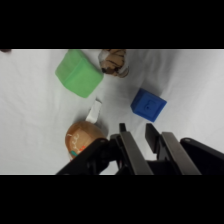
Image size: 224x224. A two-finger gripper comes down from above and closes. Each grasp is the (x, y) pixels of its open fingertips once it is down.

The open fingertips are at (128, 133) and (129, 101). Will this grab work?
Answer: No

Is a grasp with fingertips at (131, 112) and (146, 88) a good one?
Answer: Yes

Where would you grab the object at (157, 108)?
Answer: [[138, 118], [155, 89]]

